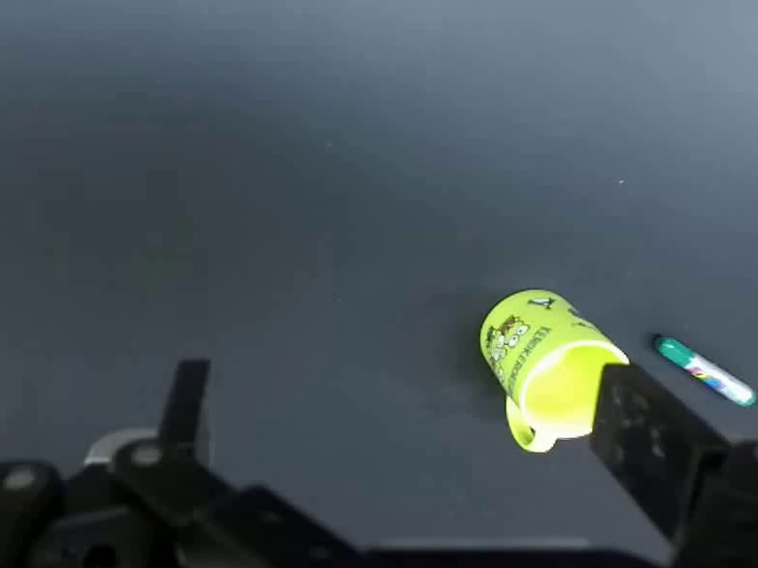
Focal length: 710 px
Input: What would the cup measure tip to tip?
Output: A ruler laid along the cup would read about 4.9 inches.
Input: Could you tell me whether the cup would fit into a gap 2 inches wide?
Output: No.
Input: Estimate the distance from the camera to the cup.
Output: Judging by eye, the cup is 20.5 inches from the camera.
